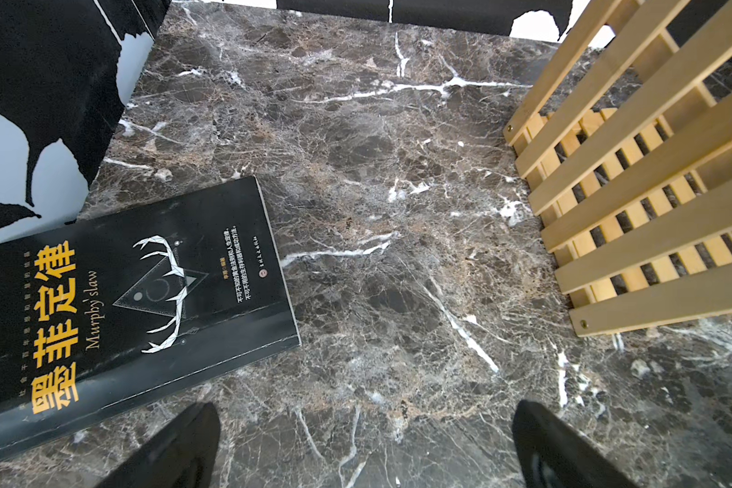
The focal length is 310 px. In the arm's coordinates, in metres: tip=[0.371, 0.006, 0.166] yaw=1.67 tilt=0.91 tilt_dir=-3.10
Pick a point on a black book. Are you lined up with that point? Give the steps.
Black book: pixel (135, 301)
Where the gripper would land if it went straight down: (347, 402)
Offset right in the image ≈ -0.165 m
Offset up in the image ≈ 0.065 m
Image right, in the arm's axes = (cos(yaw), sin(yaw)) = (cos(1.67), sin(1.67)) = (-0.099, 0.995)
Image up, in the arm's axes = (-sin(yaw), cos(yaw)) = (-0.995, -0.099)
Move = offset right × image right + offset up × image up = -0.165 × (-0.099, 0.995) + 0.065 × (-0.995, -0.099) = (-0.048, -0.171) m
New position = tip + move = (0.371, 0.006) + (-0.048, -0.171) = (0.323, -0.165) m
Length of the move = √((-0.048)² + (-0.171)²) = 0.178 m
Lined up (within 0.02 m)? 0.178 ≥ 0.02, so no
